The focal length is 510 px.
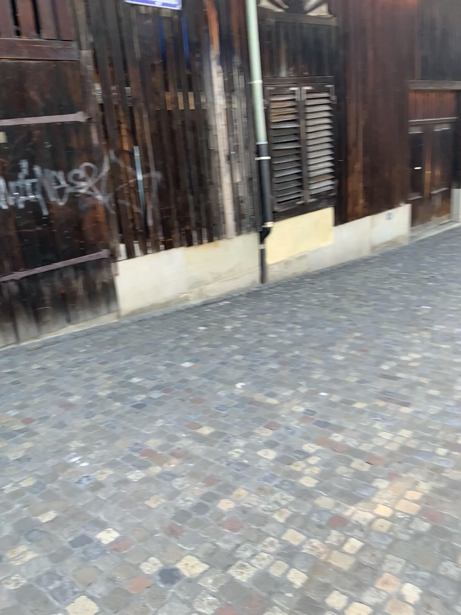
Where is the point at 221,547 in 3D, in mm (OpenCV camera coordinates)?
(-45, 1043, 2205)

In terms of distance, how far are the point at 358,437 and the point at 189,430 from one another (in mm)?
1054

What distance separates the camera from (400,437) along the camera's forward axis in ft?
10.2

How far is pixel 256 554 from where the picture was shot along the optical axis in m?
2.16

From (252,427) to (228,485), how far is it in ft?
2.20

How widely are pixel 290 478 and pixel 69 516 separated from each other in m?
1.13

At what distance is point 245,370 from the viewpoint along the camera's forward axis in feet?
14.2

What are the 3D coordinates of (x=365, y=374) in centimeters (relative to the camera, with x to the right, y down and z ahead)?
(109, 56, 416)

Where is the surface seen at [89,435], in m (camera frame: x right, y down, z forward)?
(-0.91, 0.82, 3.26)

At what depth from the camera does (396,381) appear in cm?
398

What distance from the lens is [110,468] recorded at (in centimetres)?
285

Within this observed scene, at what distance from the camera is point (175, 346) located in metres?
4.97

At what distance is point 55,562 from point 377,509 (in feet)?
4.82

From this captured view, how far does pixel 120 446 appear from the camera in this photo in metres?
3.09

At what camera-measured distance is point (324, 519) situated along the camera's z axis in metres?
2.38

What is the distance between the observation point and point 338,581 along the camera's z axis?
2.01 m

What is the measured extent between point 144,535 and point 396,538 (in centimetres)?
112
